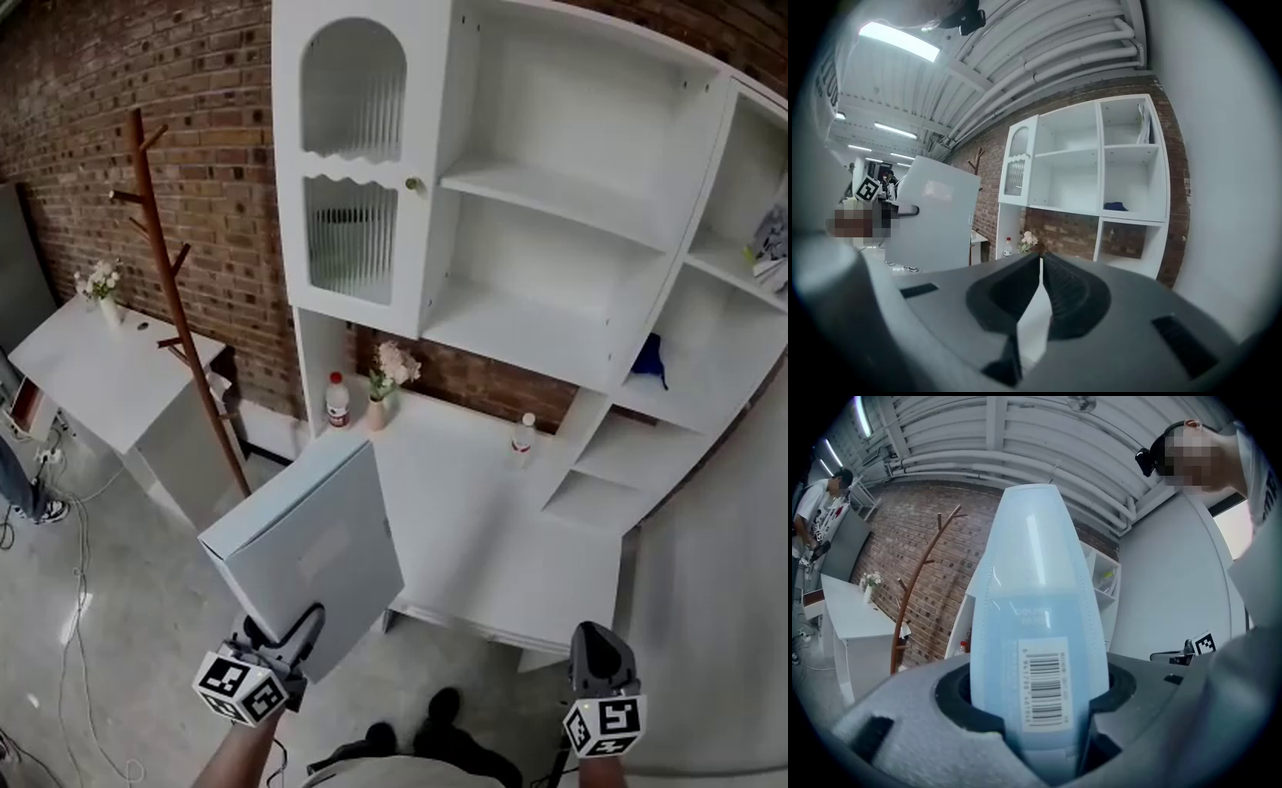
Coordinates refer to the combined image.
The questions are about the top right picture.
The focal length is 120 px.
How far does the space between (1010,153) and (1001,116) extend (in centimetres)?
129.3

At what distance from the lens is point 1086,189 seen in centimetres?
73.7

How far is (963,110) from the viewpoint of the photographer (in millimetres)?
1777

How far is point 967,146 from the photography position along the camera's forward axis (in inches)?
92.33

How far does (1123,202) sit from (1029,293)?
2.373ft

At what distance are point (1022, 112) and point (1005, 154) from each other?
93.7 cm

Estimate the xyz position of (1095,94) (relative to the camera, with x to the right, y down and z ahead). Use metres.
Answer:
(0.515, -0.948, 0.816)

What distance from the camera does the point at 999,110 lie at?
1.400 meters

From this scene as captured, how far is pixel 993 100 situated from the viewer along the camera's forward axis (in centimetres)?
145.7

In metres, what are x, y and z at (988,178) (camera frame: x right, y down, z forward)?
(-0.728, -0.249, 1.565)

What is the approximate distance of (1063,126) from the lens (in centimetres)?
78.1

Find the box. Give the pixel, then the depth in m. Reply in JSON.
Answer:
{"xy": [934, 214], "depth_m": 0.255}

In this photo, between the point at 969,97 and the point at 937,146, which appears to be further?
the point at 937,146

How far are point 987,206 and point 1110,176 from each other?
147.0 centimetres

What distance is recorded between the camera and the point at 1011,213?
954 millimetres

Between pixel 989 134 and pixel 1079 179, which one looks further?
pixel 989 134

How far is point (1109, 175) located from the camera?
2.162ft

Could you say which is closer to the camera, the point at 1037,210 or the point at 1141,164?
the point at 1141,164
